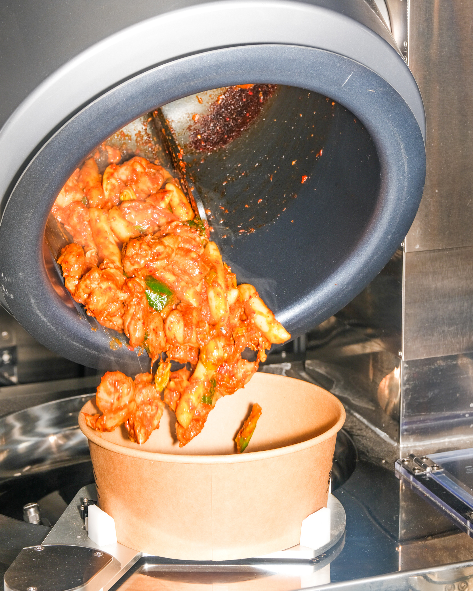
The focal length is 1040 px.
Of the green chili pepper slice @ (x=248, y=428) and the kraft paper bowl @ (x=219, y=476), the more remote from the camera is the green chili pepper slice.
The camera depth at the paper bowl rim @ (x=225, y=457) is 66 centimeters.
The straight-line distance between the paper bowl rim @ (x=225, y=457) and the green chili pepper slice @ (x=248, y=428) is 14 centimeters.
How much farther point (x=328, y=362) is than point (x=309, y=11) from the camera: 36 centimeters.
The kraft paper bowl @ (x=219, y=476) and point (x=239, y=251) sit about 19 centimeters from each other.
From the viewpoint of this photo, point (x=310, y=396) is 78 centimeters away.
